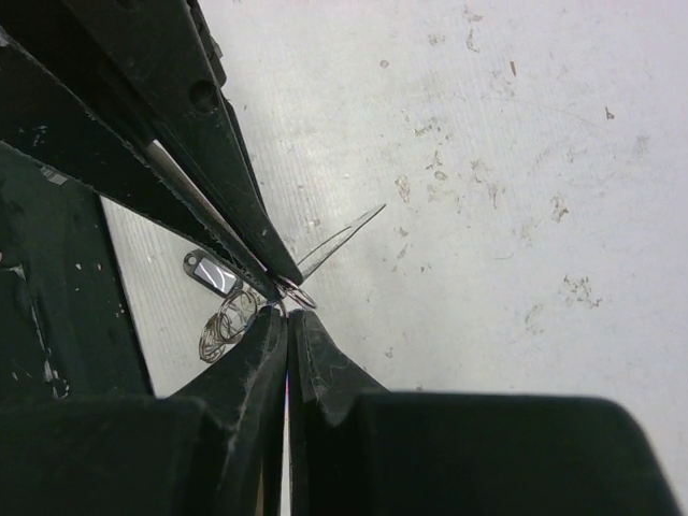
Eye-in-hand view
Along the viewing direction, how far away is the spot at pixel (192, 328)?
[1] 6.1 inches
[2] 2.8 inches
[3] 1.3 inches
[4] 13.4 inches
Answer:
4
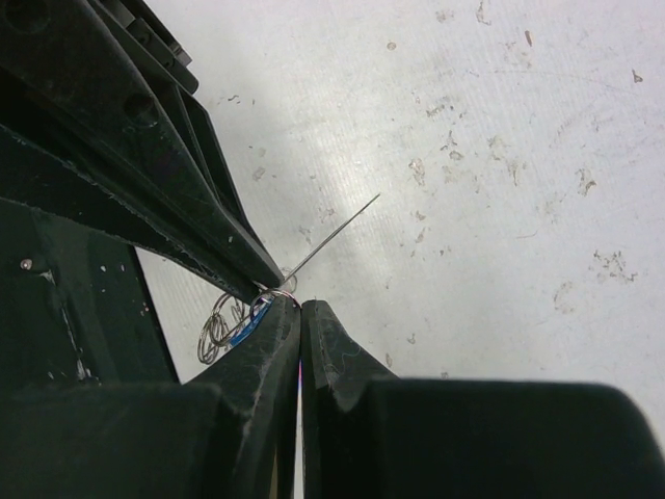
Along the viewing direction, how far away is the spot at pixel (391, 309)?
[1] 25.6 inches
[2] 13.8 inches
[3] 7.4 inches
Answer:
2
